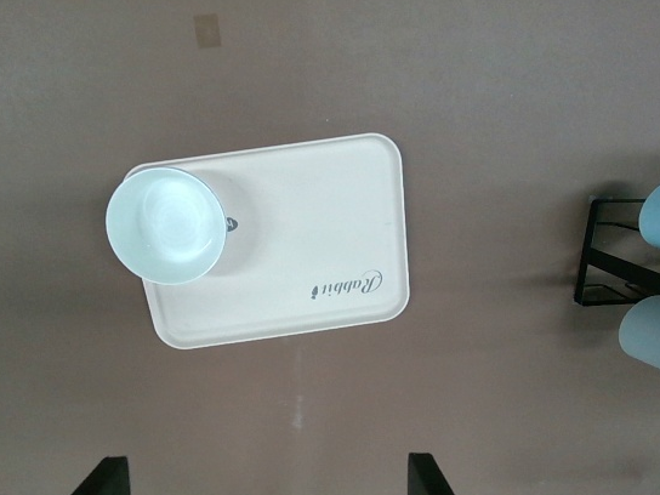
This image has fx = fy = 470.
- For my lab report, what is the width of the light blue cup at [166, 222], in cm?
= 12.0
